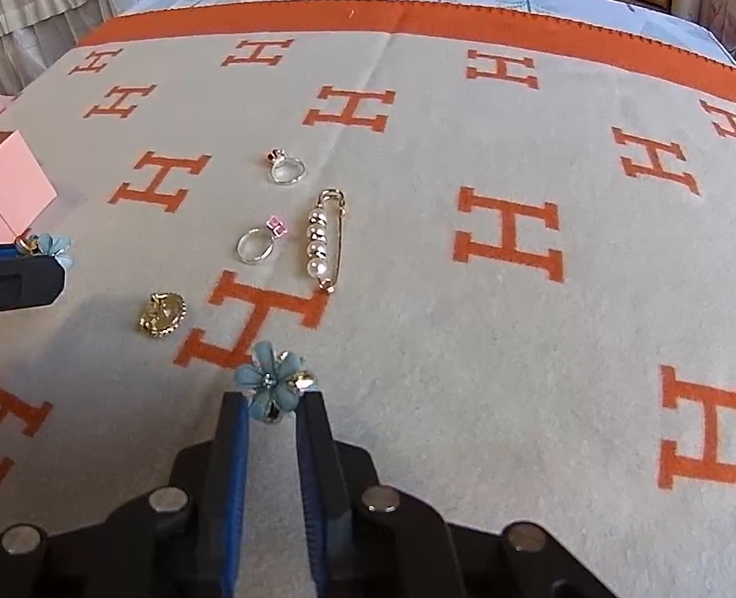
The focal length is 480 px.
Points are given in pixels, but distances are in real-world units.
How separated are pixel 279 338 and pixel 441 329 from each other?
57 mm

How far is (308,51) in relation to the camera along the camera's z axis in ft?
1.001

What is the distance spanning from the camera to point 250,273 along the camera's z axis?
0.607 feet

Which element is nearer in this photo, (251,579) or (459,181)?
(251,579)

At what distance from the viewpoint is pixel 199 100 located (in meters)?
0.275

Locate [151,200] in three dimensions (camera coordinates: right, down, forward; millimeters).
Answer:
(-106, -49, 217)

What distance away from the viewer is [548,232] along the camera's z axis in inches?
7.56

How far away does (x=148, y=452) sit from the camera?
141 mm

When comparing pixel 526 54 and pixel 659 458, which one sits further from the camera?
pixel 526 54

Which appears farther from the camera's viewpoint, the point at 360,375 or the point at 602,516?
the point at 360,375

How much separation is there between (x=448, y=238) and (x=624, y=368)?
8.6 cm

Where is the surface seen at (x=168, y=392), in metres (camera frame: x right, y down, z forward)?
(-0.068, 0.033, 0.155)

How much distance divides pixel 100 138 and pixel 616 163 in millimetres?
305

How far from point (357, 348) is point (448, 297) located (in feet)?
0.127

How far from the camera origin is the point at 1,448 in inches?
5.46

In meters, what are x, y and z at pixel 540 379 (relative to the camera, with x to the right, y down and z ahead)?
(0.059, 0.027, 0.153)

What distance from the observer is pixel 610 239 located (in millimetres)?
188

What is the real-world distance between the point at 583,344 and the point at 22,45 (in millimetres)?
1664

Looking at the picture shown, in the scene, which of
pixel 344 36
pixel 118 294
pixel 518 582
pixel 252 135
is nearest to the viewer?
pixel 518 582

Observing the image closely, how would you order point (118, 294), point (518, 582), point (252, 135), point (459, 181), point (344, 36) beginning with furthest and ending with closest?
point (344, 36) → point (252, 135) → point (459, 181) → point (118, 294) → point (518, 582)

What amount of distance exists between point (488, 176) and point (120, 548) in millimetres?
204

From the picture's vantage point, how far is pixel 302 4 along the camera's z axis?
0.370 m

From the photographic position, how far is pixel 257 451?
0.466ft
